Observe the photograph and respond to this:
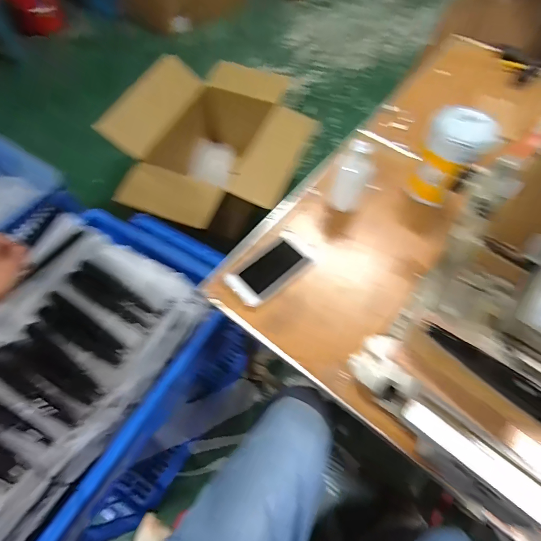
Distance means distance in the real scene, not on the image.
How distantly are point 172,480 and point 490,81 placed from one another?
1.391m

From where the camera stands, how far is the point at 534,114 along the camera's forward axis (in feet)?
2.903

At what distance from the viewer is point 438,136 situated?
663 mm

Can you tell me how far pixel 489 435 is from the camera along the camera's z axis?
306 mm

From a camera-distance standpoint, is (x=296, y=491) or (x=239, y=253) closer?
(x=296, y=491)

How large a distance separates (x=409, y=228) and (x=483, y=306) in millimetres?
333

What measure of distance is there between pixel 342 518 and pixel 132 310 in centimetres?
94.1

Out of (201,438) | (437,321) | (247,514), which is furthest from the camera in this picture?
(201,438)

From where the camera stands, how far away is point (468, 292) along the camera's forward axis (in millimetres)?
461

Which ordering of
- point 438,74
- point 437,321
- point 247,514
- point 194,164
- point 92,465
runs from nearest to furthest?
point 437,321 → point 247,514 → point 92,465 → point 438,74 → point 194,164

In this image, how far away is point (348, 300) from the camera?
60.9 cm

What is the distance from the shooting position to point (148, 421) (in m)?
0.631

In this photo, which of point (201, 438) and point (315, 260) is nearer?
point (315, 260)

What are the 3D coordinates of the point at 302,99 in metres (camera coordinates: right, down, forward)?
(0.174, -0.920, 1.887)

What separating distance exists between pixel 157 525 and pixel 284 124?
51.43 inches

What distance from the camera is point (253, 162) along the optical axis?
4.461 ft

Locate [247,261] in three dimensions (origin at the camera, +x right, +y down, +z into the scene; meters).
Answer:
(-0.042, -0.016, 0.624)

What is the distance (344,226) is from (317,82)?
65.17 inches

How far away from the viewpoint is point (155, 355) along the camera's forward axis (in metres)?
0.611

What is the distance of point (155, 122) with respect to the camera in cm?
135.3

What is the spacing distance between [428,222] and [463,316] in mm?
342

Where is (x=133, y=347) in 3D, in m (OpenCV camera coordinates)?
(-0.223, 0.126, 0.572)

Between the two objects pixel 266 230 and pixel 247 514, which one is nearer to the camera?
pixel 247 514
